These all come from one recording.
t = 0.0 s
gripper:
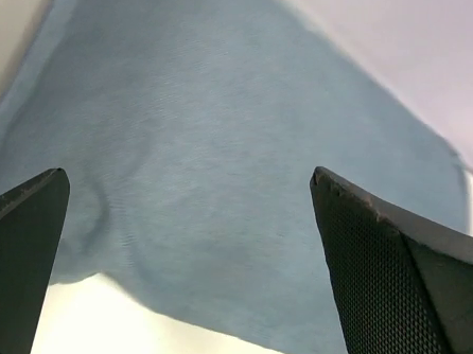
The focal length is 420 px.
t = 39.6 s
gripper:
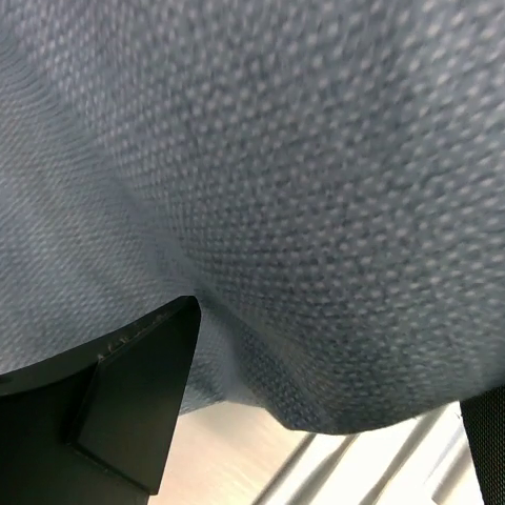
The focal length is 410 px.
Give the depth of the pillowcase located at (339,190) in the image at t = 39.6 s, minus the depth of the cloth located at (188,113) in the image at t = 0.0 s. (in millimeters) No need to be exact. -271 mm.
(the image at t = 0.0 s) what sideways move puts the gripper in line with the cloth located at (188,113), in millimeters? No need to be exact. Right by 2 mm.
